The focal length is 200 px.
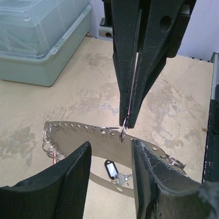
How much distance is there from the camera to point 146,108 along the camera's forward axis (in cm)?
55.0

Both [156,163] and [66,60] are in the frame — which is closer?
[156,163]

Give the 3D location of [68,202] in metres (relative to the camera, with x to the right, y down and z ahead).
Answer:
(-0.017, 0.039, 0.082)

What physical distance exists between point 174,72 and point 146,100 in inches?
6.95

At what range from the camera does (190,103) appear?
55.7 cm

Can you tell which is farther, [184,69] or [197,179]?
[184,69]

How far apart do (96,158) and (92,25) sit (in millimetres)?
634

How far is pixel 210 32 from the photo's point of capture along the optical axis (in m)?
0.680

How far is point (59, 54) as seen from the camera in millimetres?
608

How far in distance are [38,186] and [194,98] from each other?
579 millimetres

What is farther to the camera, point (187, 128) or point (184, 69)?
point (184, 69)

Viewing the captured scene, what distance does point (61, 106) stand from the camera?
56.6 cm

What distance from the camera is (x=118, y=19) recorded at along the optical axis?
0.129 m

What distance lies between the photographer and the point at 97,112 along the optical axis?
547 mm

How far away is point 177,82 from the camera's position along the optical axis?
62.3 centimetres

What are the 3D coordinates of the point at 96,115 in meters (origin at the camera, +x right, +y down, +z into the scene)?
(-0.033, 0.017, 0.538)

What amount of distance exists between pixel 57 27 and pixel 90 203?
0.478m
